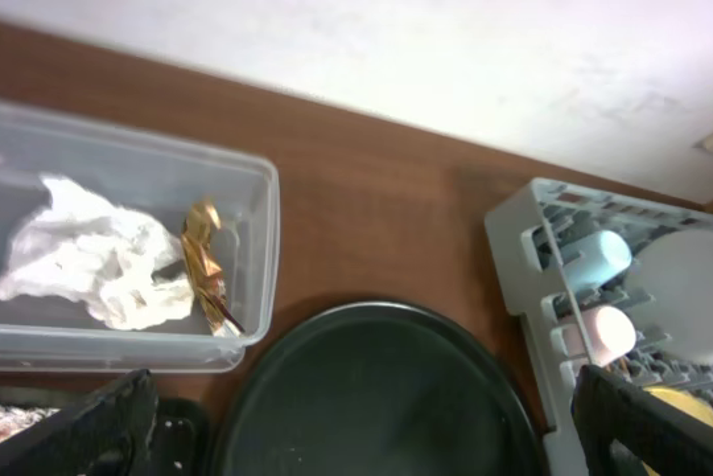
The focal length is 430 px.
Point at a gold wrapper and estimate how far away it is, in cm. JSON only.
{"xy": [202, 222], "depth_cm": 43.4}
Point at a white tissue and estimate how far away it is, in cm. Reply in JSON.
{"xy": [91, 246], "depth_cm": 38.0}
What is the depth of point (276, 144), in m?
0.58
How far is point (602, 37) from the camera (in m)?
0.59
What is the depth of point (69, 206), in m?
0.41
